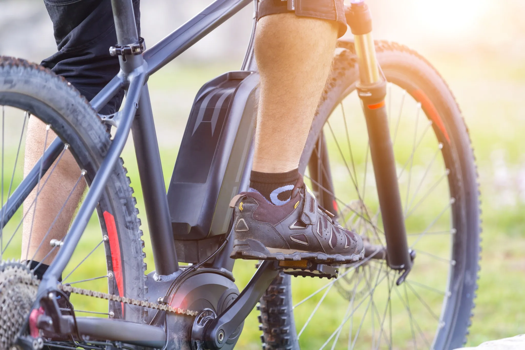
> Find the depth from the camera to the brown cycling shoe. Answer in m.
~1.63 m
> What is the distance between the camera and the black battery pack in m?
~1.78 m
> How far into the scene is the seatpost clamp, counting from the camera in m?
~1.58 m
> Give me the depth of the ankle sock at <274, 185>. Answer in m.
~1.63 m
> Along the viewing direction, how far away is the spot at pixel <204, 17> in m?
~1.73 m
